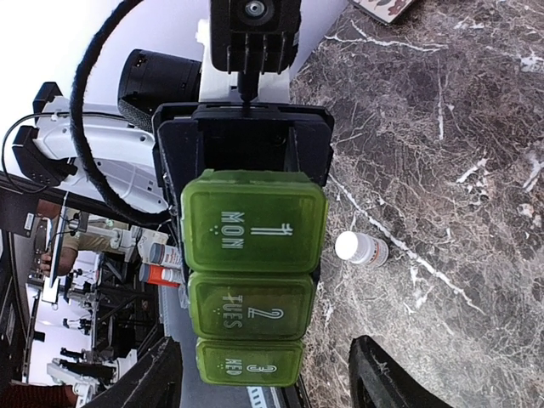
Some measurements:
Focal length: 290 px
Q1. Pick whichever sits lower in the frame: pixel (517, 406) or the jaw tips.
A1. pixel (517, 406)

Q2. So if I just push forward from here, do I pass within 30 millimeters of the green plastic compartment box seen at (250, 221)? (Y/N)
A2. N

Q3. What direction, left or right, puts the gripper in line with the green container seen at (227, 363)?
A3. left

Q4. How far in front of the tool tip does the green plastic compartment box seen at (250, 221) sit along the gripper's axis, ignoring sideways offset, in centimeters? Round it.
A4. 1

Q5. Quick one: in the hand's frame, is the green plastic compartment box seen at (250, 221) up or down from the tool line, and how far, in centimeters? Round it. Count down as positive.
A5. -5

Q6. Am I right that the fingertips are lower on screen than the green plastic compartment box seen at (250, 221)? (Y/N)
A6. Y

